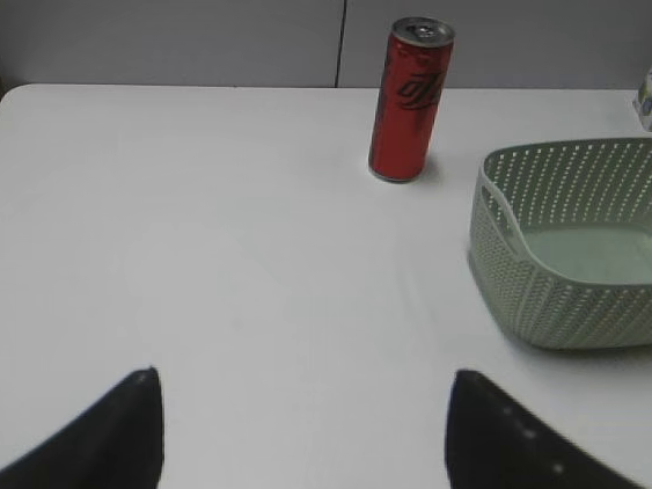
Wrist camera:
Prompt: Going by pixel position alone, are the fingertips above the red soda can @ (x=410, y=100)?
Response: no

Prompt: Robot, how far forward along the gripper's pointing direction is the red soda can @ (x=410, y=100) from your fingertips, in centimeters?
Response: roughly 41.6 centimeters

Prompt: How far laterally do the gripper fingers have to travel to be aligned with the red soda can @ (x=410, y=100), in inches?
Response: 3.9 inches to the right

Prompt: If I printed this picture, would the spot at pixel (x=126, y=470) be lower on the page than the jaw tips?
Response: yes

